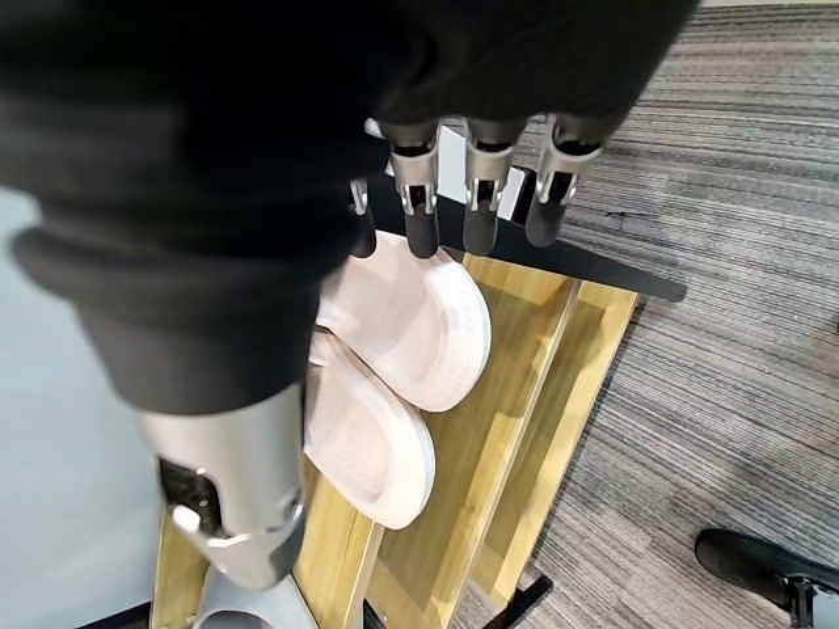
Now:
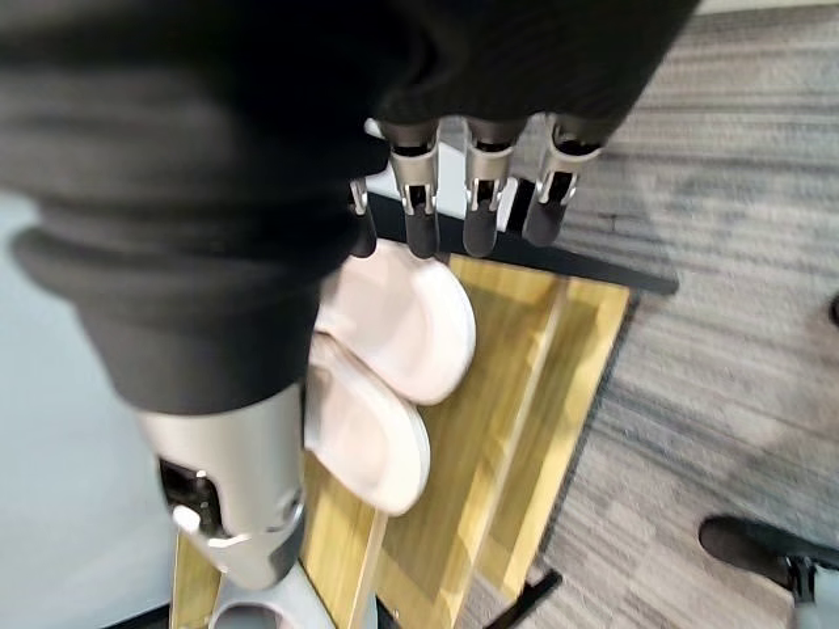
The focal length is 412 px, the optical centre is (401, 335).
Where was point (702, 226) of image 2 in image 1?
[712, 229]
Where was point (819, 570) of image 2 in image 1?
[818, 592]
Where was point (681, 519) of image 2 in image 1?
[677, 531]
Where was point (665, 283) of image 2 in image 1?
[672, 288]
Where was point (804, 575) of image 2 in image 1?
[802, 597]
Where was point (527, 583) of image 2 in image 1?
[518, 590]
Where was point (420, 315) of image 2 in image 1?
[429, 313]
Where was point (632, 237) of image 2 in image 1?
[640, 238]
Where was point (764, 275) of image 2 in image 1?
[776, 284]
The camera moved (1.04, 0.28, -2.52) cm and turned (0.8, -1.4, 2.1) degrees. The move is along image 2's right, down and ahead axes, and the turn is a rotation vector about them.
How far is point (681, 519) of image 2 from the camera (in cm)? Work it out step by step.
In image 1: (677, 531)
Lens distortion: small
With the camera's turn undone = (677, 531) rotated by (-0.8, 1.4, -2.1) degrees = (701, 531)
Parallax in x = 701 − 681 = 20 px
Pixels from centre = 701 − 401 = 300 px
Depth = (focal length × move right − pixels from centre × move ahead) / parallax = (412 × 1.04 − 300 × (-2.52)) / 20 = (428.48 − (-756)) / 20 = 1184.48 / 20 = 59.2 cm
